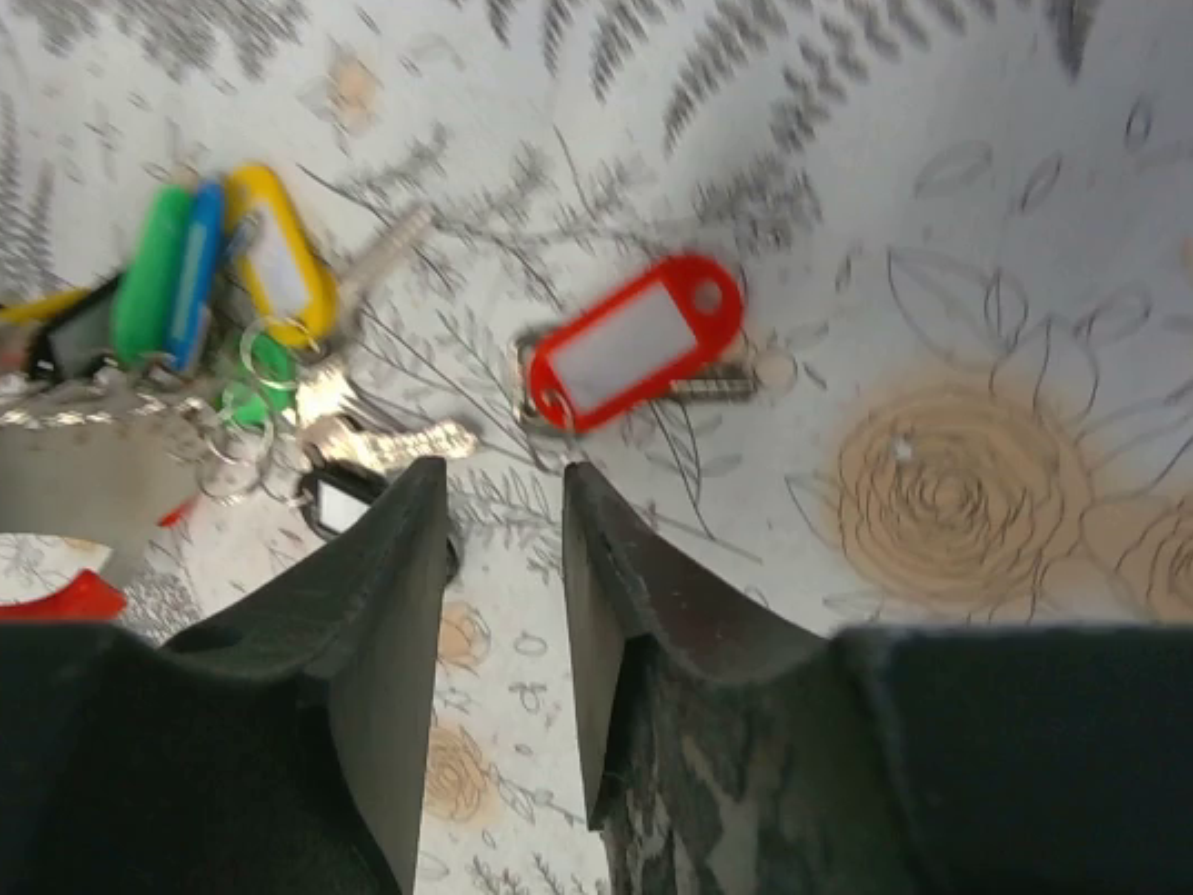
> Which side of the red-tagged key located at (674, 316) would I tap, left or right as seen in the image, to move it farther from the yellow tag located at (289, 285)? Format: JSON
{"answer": "left"}
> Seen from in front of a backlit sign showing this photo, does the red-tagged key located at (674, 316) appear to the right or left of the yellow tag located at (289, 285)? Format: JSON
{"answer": "right"}
